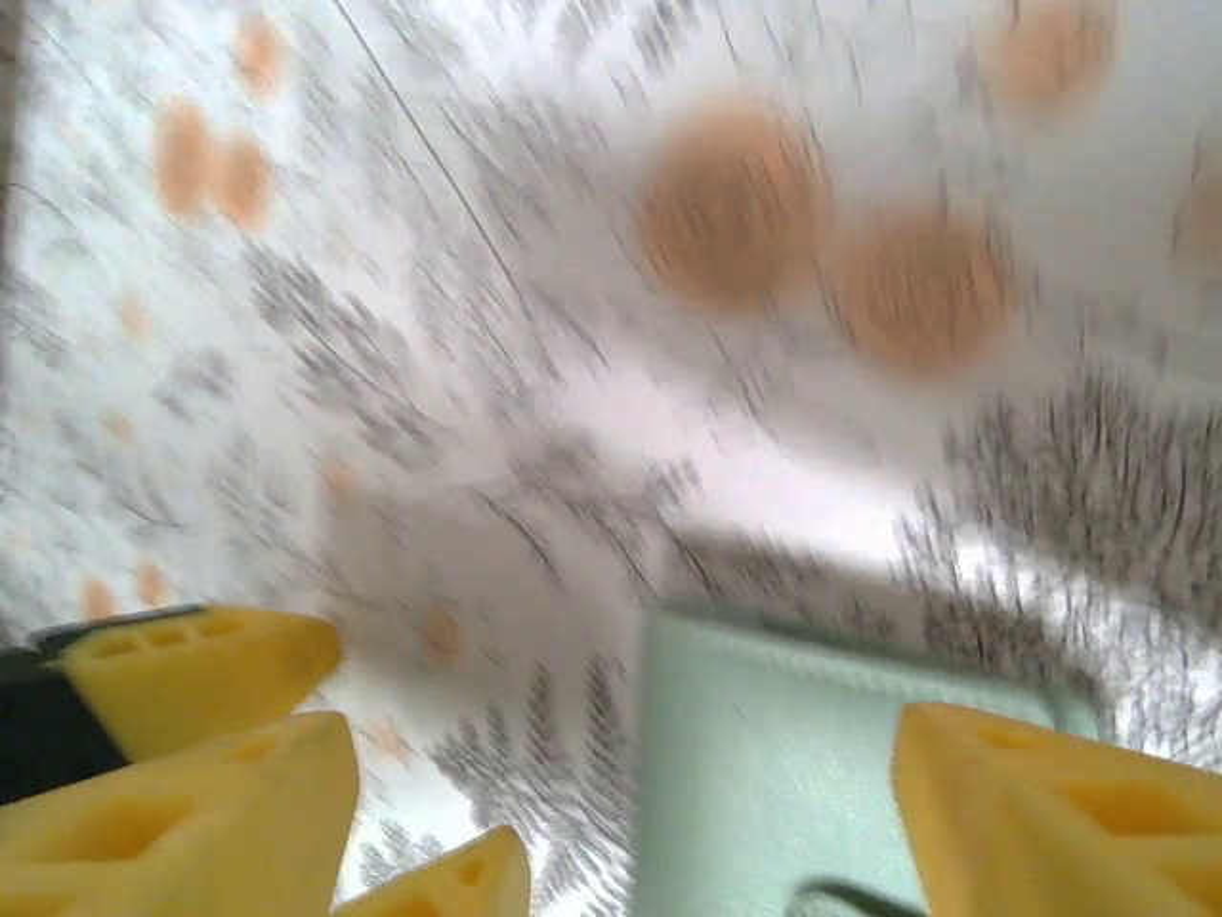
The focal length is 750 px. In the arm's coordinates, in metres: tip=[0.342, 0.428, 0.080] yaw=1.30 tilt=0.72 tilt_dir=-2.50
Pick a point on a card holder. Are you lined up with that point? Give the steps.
Card holder: pixel (770, 721)
Where the gripper would land if it went straight down: (769, 655)
Offset right in the picture ~ 0.000 m
Offset up in the picture ~ -0.011 m
Picture right, in the arm's axes = (cos(yaw), sin(yaw)) = (cos(1.30), sin(1.30)) = (0.267, 0.964)
Picture up, in the arm's axes = (-sin(yaw), cos(yaw)) = (-0.964, 0.267)
Move = offset right * picture right + offset up * picture up = 0.000 * (0.267, 0.964) + (-0.011) * (-0.964, 0.267) = (0.011, -0.003) m
Goal = tip + move = (0.342, 0.428) + (0.011, -0.003) = (0.353, 0.425) m
Distance to move = sqrt(0.011**2 + (-0.003)**2) = 0.011 m
Lined up (within 0.02 m)? 0.011 < 0.02, so yes
